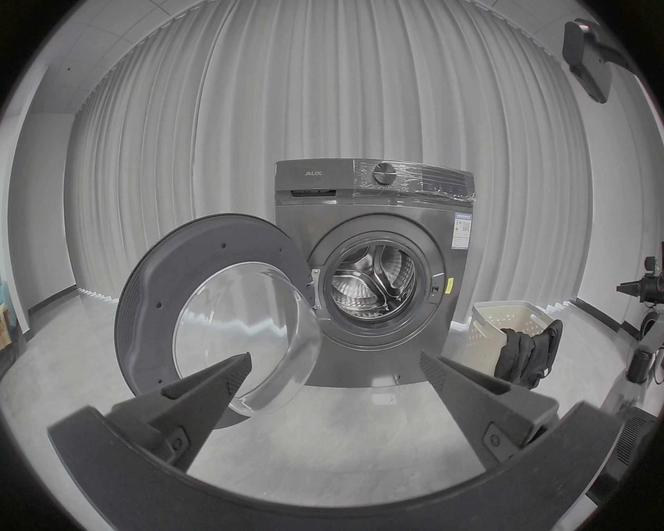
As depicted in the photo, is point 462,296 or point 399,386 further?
point 462,296

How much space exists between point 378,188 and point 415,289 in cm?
35.4

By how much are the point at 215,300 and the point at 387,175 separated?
471 mm

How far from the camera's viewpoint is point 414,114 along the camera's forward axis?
2.346 ft

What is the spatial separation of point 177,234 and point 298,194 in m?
0.33

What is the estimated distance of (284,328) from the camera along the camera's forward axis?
380 mm

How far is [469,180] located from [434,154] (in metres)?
0.53

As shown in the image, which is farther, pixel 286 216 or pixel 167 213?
pixel 167 213

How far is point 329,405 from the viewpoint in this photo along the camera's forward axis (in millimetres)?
599

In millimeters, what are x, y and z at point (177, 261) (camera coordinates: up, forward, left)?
(6, 199, 210)

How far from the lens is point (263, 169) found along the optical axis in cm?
79.4

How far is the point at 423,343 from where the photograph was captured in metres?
0.59

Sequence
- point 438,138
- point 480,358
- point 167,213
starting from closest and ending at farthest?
point 480,358 < point 438,138 < point 167,213

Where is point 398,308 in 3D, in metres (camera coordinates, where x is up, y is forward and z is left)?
(-0.159, 0.629, -0.245)

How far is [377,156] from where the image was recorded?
2.760ft

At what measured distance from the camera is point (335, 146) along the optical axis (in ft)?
2.72

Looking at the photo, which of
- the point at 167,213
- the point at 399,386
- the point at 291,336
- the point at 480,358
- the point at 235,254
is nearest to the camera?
the point at 235,254

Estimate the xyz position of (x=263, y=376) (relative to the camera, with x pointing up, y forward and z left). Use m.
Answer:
(-0.264, 0.371, 0.161)

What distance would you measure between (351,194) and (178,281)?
1.383 ft

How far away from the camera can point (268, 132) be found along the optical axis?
29.78 inches

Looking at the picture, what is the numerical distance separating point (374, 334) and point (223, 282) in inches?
19.47

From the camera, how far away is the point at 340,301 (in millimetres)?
655

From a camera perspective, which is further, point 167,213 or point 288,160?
point 167,213
